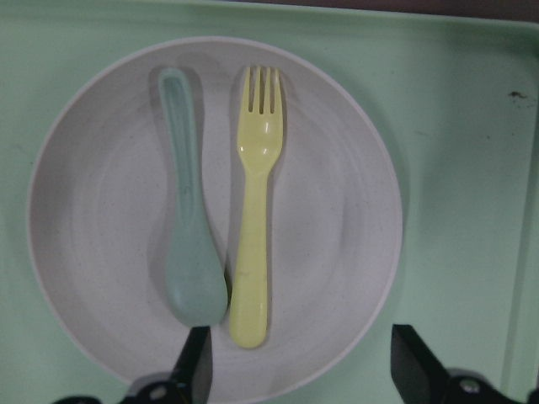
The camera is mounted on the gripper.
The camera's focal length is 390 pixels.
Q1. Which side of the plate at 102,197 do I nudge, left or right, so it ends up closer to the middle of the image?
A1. left

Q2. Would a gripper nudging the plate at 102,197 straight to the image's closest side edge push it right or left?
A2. left

